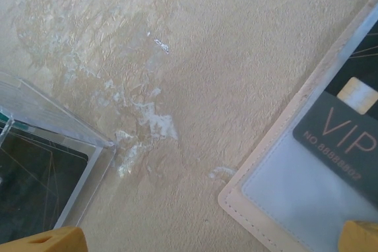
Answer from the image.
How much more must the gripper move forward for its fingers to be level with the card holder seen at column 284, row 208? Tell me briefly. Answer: Still 0.013 meters.
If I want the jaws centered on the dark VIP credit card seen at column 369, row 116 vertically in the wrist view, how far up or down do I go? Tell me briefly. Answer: Roughly 0.038 meters up.
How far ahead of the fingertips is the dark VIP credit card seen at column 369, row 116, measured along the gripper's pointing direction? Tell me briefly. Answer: Something like 0.022 meters.
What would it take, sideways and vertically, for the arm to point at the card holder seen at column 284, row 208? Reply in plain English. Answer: 0.030 meters to the right and 0.001 meters up to line up with the card holder seen at column 284, row 208.
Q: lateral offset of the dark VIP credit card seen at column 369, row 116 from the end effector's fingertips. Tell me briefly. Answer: Just about 0.060 meters to the right.
